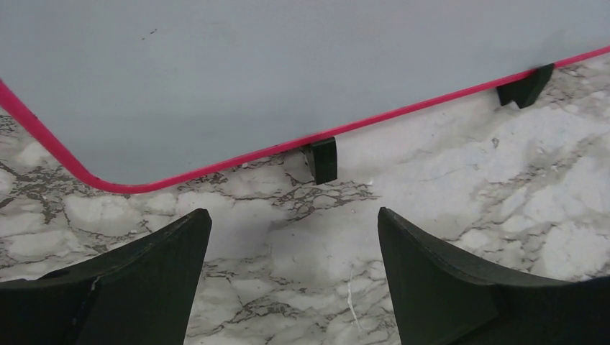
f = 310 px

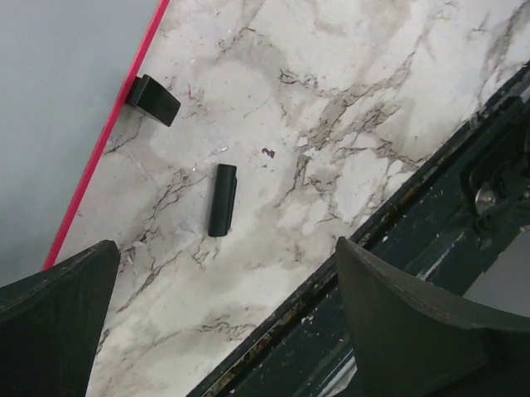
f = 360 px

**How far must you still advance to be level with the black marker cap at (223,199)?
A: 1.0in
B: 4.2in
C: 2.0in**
C

